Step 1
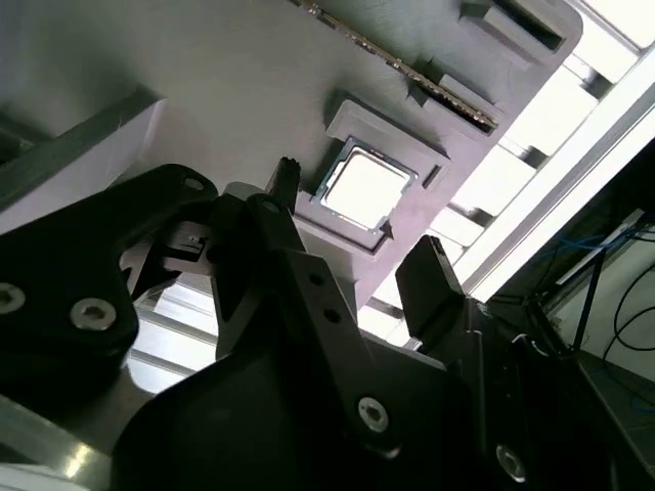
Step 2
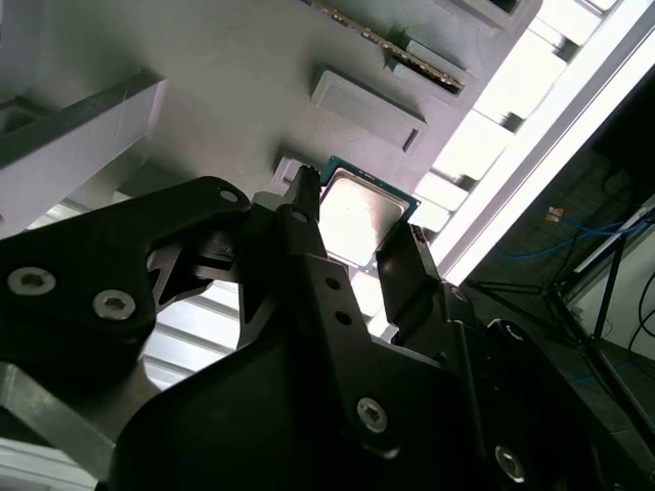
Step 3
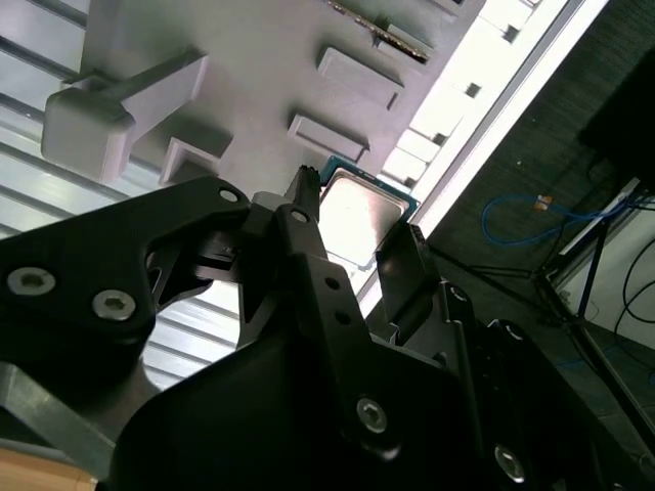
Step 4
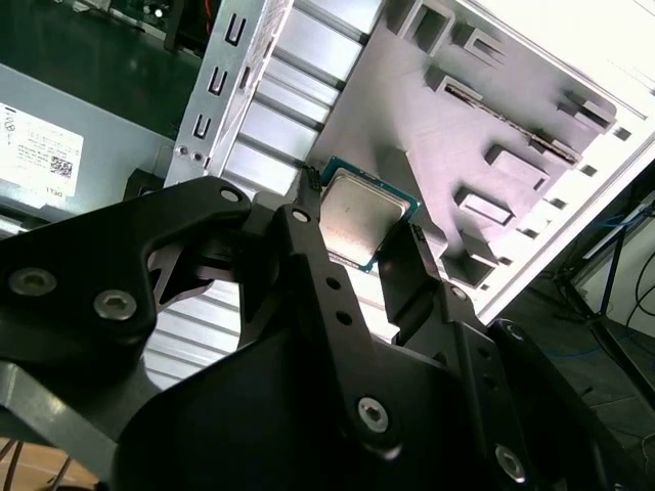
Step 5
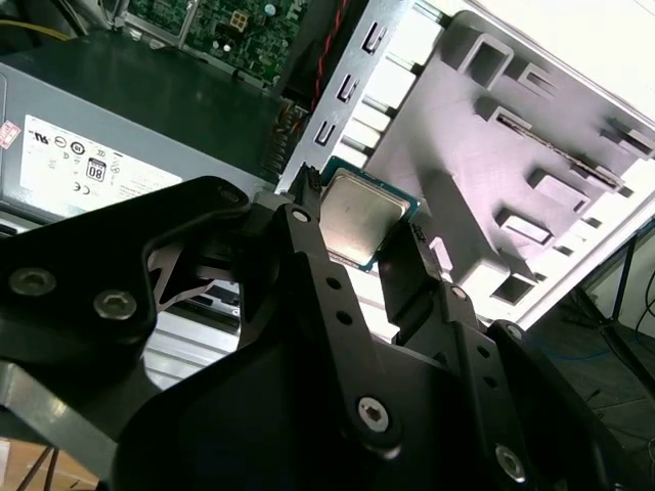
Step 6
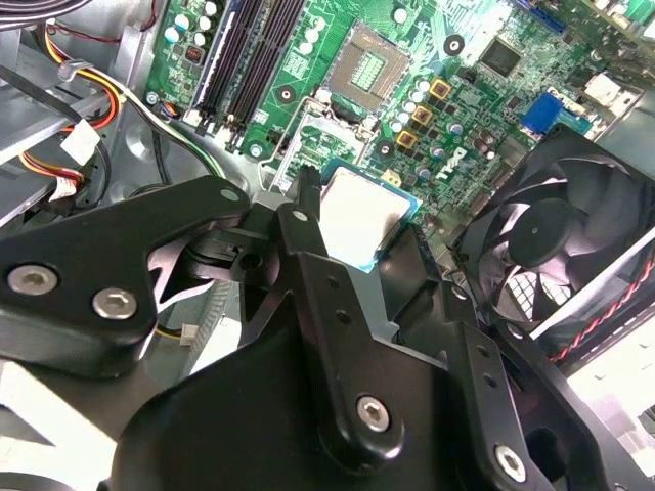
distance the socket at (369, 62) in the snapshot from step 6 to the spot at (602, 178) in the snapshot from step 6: 14.2cm.
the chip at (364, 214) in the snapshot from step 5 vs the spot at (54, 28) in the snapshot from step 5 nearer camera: The chip at (364, 214) in the snapshot from step 5.
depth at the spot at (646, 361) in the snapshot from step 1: 136.7cm.
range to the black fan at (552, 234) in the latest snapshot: 18.9cm.
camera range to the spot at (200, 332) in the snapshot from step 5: 50.0cm.
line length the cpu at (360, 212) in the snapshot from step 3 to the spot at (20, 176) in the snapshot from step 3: 31.4cm.
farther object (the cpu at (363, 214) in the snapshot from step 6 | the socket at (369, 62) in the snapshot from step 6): The socket.
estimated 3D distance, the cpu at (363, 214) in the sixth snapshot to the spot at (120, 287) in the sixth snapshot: 9.8cm.
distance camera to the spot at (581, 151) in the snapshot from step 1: 20.1cm.
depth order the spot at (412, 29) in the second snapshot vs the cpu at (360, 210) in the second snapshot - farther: The spot at (412, 29) in the second snapshot.
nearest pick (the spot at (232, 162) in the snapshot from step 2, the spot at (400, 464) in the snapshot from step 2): The spot at (400, 464) in the snapshot from step 2.
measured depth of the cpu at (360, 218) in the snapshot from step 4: 14.8cm.
